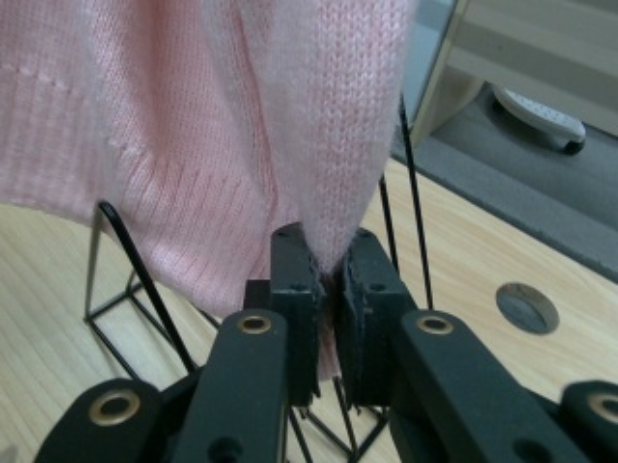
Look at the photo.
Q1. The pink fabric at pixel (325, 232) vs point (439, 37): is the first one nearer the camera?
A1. Yes

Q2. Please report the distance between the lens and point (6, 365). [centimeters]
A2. That's 25.4 cm.

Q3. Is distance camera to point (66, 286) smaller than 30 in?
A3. Yes

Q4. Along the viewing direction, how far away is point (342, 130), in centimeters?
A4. It's 7.8 cm away.

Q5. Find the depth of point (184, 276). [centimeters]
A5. That's 14.7 cm.

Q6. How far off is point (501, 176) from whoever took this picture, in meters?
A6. Somewhere near 1.486 m.

